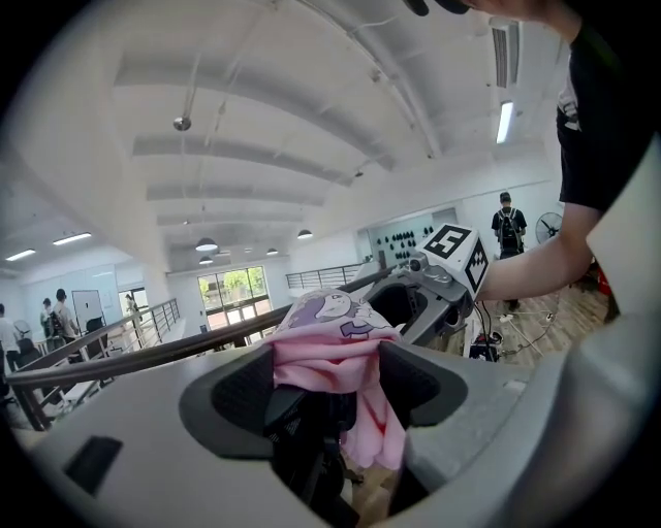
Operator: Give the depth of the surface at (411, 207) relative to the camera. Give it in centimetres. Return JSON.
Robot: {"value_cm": 414.4}
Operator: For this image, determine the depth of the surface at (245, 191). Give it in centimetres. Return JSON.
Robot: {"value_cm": 400.8}
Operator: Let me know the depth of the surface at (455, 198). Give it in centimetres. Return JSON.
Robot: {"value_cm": 333.6}
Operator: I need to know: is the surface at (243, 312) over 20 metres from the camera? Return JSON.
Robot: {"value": false}
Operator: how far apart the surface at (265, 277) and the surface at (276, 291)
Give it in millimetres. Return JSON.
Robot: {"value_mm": 816}
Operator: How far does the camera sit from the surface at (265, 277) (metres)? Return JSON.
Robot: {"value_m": 6.940}
